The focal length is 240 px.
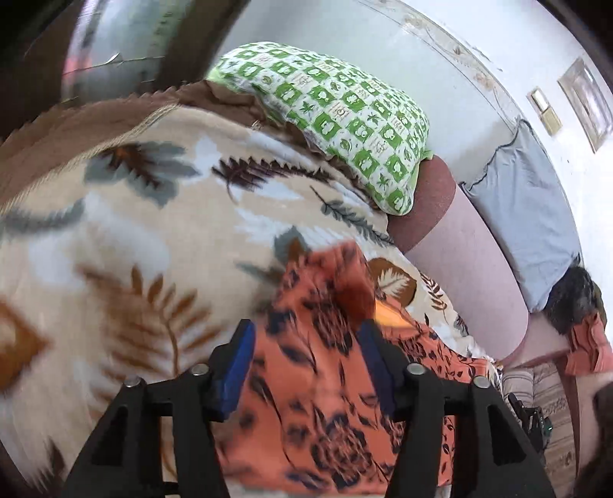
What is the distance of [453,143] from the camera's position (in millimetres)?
577

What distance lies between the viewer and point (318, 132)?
1.207 ft

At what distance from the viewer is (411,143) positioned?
38.6 cm

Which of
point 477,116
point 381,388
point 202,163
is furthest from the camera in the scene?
point 477,116

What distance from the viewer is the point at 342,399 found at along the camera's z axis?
180mm

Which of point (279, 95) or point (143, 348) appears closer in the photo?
point (143, 348)

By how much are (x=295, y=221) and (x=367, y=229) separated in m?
0.168

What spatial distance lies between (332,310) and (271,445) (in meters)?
0.135

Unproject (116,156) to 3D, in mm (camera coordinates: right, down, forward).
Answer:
(-225, -128, 189)

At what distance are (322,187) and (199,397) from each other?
1.176 feet

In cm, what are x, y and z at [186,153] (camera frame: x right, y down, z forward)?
(-16.0, -14.9, 26.2)

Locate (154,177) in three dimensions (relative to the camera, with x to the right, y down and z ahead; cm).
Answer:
(-17.3, -9.9, 21.6)

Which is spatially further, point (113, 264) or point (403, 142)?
point (403, 142)

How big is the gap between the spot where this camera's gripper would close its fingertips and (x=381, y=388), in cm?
6.1

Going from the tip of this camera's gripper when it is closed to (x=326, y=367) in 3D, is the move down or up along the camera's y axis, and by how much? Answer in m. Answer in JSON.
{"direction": "down", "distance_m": 0.052}

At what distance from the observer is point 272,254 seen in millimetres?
258

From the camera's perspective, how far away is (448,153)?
1.979 feet

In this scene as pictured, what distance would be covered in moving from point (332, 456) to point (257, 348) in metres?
0.112

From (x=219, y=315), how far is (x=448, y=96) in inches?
32.80

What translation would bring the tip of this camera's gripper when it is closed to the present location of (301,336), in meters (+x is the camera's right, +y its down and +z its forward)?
(-0.003, 0.022, 0.047)

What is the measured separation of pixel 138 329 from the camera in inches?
5.46

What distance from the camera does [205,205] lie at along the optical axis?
0.241 m

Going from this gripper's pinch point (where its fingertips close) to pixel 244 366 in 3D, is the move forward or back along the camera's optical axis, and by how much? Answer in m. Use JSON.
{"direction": "back", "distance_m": 0.038}

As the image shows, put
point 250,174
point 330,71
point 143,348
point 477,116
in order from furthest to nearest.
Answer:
1. point 477,116
2. point 330,71
3. point 250,174
4. point 143,348

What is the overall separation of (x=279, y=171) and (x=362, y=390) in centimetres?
31.2

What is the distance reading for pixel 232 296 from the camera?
0.668 feet

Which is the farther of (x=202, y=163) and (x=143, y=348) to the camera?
(x=202, y=163)
